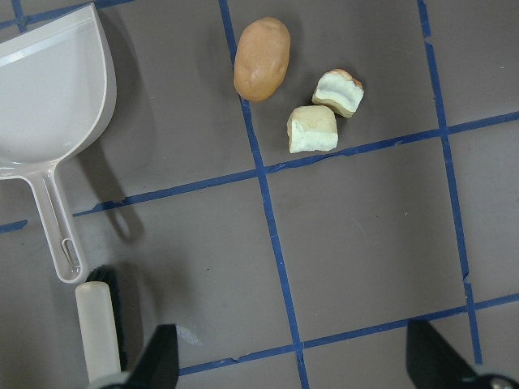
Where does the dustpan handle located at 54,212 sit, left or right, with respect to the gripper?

Left

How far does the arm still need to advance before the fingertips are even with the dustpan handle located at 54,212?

9.6 inches

